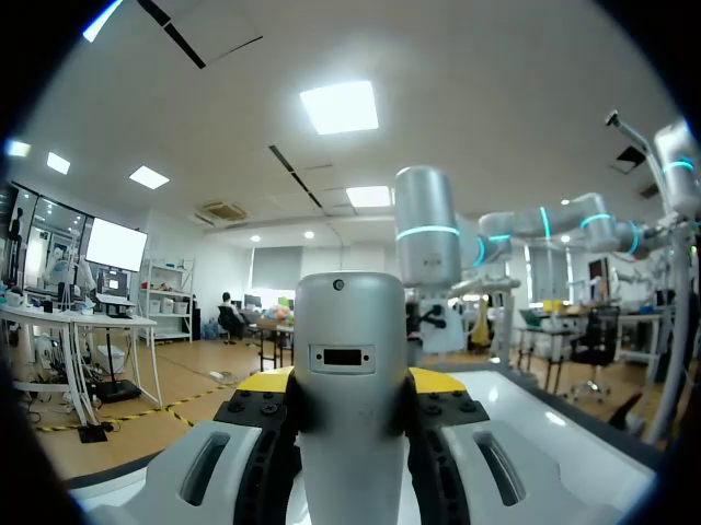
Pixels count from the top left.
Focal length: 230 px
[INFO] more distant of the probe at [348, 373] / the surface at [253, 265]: surface at [253, 265]
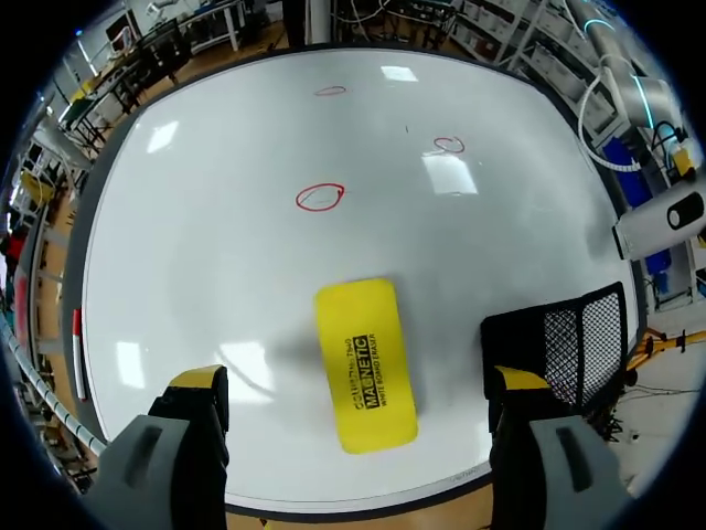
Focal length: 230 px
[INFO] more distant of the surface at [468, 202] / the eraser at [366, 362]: surface at [468, 202]
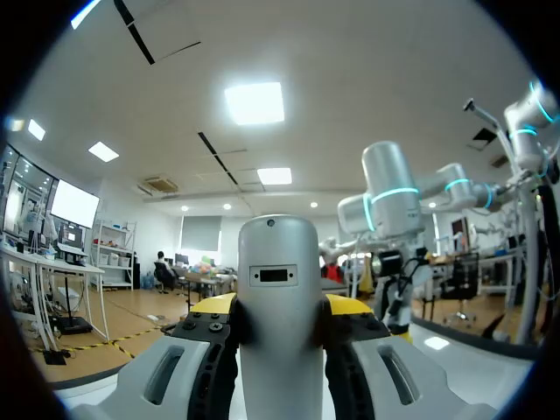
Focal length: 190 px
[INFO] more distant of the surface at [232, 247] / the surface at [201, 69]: surface at [232, 247]
